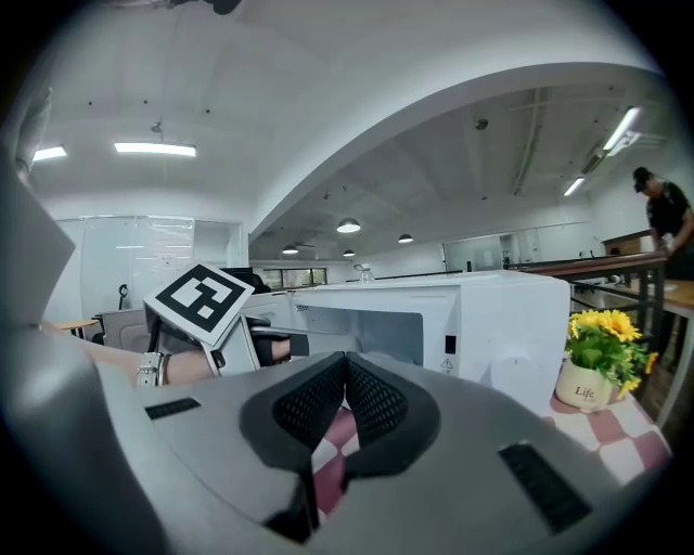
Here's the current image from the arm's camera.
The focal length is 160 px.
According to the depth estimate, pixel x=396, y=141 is 2.50 meters from the camera.
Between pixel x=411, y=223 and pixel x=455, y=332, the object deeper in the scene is pixel x=411, y=223.
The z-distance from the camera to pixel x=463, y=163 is 2.92 meters.
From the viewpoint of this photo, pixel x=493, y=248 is 4.50 meters away.
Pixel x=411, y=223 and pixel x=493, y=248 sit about 3.08 meters from each other.
